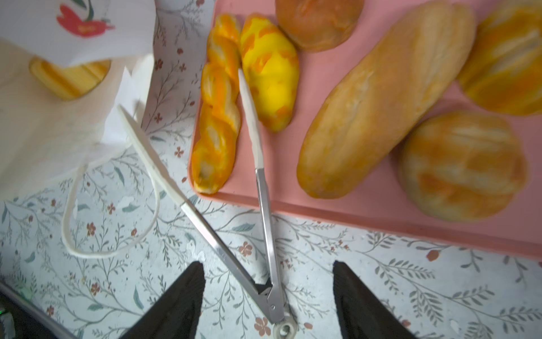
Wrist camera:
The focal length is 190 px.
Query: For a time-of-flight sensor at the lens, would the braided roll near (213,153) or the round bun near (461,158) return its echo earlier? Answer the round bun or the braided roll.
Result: The round bun
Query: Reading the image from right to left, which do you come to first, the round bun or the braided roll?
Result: The round bun
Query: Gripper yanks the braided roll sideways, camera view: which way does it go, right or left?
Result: Right
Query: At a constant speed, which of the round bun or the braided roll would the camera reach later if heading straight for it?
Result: The braided roll
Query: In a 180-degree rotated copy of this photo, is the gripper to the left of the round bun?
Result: No
